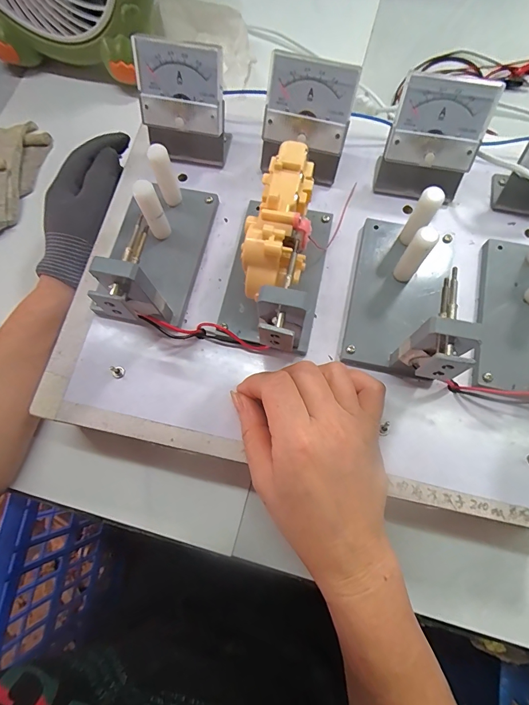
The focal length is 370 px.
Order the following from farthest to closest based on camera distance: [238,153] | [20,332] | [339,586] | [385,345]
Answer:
[238,153] > [20,332] > [385,345] > [339,586]

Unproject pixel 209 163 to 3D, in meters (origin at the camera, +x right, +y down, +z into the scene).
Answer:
(-0.047, -0.162, 0.317)

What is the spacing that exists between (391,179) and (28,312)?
1.032 feet

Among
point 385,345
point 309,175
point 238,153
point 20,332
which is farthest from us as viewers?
point 238,153

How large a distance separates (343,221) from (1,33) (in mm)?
438

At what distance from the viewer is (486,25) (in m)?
0.46

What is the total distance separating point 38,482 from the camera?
316 mm

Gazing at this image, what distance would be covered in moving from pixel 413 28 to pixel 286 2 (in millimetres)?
173

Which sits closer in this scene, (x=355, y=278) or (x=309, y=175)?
(x=309, y=175)

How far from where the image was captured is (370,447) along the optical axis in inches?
9.07

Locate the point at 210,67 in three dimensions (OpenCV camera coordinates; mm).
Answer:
(-38, -202, 262)

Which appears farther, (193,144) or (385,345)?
(193,144)

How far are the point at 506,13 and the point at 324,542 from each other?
2.117 ft

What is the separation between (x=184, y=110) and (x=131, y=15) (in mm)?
184

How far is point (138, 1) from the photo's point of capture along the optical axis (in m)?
0.36

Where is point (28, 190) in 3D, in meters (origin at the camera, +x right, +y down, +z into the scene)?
(-0.252, -0.174, 0.397)

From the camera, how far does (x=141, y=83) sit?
0.914 feet

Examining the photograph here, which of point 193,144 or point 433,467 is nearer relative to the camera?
point 433,467

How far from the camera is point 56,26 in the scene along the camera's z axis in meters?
0.39

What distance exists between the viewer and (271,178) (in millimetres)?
231

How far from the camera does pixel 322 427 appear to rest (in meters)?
0.21

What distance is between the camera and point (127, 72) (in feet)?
1.36

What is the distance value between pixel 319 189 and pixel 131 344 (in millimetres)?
199
